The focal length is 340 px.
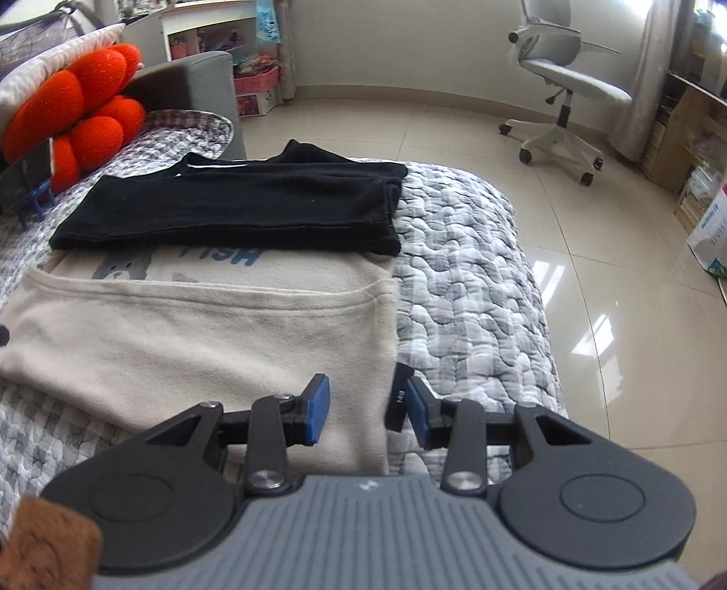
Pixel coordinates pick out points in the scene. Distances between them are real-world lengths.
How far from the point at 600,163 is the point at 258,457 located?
1.873 m

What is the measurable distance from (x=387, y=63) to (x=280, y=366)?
6.805ft

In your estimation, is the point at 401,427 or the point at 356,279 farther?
the point at 356,279

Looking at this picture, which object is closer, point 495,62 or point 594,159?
point 594,159

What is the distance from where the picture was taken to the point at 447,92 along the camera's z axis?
5.616ft

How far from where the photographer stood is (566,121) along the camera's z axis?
1.226 m

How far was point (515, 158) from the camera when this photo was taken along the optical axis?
1.314 metres

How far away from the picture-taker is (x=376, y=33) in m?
1.515

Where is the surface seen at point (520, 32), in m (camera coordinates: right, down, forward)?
(0.635, -1.099, 0.941)

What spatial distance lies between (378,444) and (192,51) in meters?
1.916

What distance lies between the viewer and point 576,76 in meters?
0.930

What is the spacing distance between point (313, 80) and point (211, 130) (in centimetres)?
158.5

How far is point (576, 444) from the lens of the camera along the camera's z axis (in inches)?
2.53

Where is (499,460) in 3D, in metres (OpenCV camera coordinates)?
(0.064, 0.077, 0.141)

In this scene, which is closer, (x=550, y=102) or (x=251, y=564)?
(x=251, y=564)

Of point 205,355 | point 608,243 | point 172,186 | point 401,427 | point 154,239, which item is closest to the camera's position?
point 401,427

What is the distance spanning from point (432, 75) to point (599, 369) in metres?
1.819

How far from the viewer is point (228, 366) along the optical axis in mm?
176

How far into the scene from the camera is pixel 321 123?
1547mm

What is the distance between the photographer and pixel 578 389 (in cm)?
60.2

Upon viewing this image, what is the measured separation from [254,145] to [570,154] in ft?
5.081

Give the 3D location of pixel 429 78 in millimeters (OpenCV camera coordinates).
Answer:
(383, -1324, 1673)

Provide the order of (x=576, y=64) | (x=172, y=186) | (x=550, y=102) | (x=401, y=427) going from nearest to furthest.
(x=401, y=427) → (x=172, y=186) → (x=550, y=102) → (x=576, y=64)
